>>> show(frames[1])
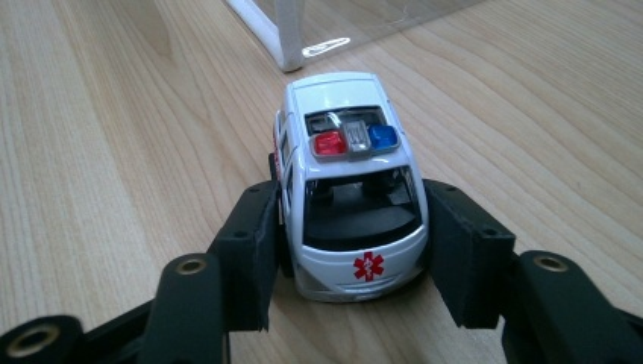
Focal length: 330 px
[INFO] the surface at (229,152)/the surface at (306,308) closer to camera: the surface at (306,308)
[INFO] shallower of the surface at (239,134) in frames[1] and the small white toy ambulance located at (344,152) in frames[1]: the small white toy ambulance located at (344,152) in frames[1]
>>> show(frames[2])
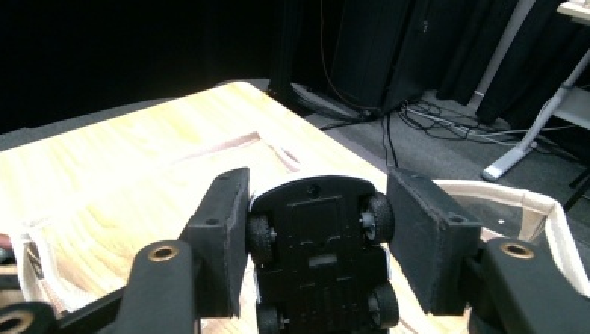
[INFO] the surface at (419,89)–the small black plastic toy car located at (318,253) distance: 201 centimeters
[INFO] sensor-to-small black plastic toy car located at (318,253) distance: 10 centimeters
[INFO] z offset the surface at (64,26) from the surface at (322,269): 97 centimeters
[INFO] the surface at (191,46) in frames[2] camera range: 143 centimeters
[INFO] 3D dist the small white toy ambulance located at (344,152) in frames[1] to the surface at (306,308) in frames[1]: 5 centimeters
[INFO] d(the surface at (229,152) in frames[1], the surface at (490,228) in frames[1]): 10 centimeters
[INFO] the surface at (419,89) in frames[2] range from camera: 191 centimeters
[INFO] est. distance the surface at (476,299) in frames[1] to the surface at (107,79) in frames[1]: 17 centimeters
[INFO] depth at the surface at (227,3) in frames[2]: 144 centimeters
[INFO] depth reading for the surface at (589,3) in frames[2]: 112 centimeters
